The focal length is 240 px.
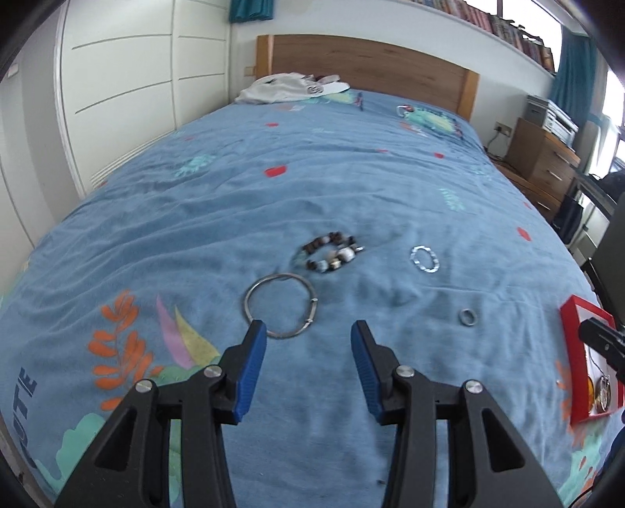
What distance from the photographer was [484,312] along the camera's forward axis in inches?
8.60

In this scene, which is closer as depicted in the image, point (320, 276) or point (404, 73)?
point (320, 276)

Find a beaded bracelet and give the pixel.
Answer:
(331, 256)

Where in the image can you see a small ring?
(468, 317)

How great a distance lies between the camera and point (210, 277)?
0.231 m

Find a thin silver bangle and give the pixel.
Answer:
(279, 308)

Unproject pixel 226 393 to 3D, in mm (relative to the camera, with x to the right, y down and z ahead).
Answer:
(-28, 44, 69)

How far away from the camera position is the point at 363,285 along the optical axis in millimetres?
237

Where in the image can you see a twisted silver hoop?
(424, 258)

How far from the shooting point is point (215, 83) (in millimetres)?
1263

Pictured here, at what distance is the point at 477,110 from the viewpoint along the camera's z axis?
1139mm

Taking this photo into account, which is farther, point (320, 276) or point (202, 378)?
point (320, 276)

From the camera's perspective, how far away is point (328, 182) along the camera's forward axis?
376 millimetres

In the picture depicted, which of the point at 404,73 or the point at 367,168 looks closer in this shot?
the point at 367,168

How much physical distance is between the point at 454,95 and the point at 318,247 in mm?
1708

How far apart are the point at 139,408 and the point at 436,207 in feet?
1.455

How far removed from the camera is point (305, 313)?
0.706 feet

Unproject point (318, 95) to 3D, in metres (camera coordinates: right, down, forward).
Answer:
(0.047, -0.865, 1.020)

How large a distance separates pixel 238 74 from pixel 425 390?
2.069m

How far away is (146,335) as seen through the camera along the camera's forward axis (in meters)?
0.181

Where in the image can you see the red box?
[574, 351]

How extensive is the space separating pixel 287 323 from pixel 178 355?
0.103 meters
